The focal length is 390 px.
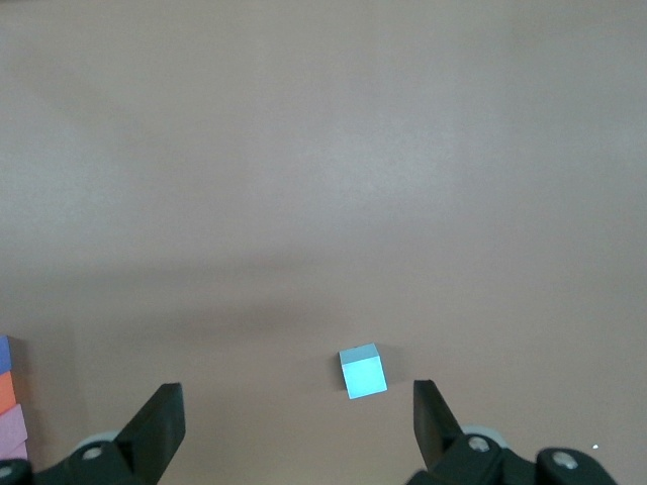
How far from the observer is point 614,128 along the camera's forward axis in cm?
63.6

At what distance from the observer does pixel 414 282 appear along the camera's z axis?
65.9cm

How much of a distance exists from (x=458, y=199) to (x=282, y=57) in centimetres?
36.4

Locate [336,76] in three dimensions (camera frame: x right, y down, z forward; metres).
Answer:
(0.016, -0.267, 0.619)

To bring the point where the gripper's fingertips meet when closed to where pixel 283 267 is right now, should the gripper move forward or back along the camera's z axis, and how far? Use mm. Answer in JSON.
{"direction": "forward", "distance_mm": 487}

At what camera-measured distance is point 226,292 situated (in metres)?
0.654

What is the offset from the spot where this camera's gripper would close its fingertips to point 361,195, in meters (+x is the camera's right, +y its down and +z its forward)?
(0.069, -0.139, 0.477)

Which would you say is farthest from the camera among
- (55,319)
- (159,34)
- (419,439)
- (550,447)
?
(550,447)

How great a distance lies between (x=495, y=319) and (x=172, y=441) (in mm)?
637

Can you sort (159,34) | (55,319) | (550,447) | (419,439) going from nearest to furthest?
(419,439) → (159,34) → (55,319) → (550,447)

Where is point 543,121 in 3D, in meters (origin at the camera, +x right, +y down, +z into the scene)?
(0.354, -0.200, 0.633)

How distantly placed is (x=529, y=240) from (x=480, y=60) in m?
0.306

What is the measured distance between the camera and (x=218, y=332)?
2.168 feet

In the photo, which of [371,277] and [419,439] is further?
[371,277]

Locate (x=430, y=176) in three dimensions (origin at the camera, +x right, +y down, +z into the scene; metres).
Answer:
(0.170, -0.111, 0.640)

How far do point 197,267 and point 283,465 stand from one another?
0.383 metres

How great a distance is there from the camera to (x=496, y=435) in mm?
692

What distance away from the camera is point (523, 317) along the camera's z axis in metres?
0.670

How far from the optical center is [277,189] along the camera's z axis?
637 mm

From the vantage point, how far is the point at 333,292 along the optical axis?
658 mm

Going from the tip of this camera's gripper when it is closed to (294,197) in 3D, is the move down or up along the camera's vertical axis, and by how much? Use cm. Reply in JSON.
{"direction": "up", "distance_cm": 13.6}

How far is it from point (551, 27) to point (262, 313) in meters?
0.658

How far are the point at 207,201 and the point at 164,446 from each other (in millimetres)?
541

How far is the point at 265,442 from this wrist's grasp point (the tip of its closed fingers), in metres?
0.603

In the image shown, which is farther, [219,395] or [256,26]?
[219,395]

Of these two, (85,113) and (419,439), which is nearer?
(419,439)

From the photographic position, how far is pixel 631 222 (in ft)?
2.145
